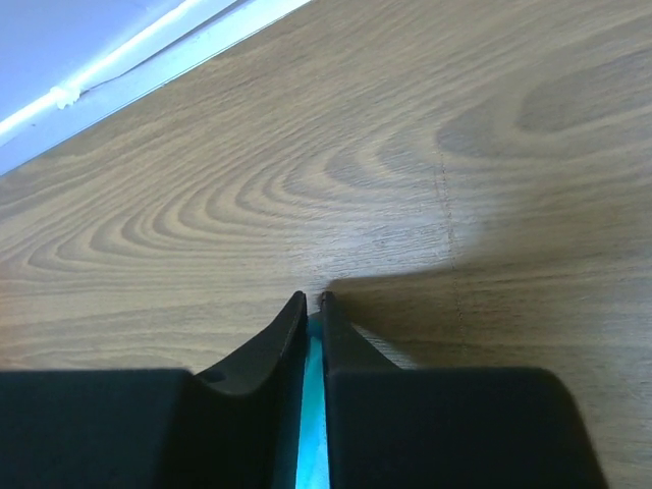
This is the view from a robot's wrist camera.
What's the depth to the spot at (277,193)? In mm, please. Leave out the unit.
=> 160
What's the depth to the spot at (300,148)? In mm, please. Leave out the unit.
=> 152
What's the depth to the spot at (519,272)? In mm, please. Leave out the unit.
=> 117
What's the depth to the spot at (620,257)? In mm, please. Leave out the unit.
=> 103
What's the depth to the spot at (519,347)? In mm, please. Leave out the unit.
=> 120
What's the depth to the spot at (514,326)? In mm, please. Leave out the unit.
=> 119
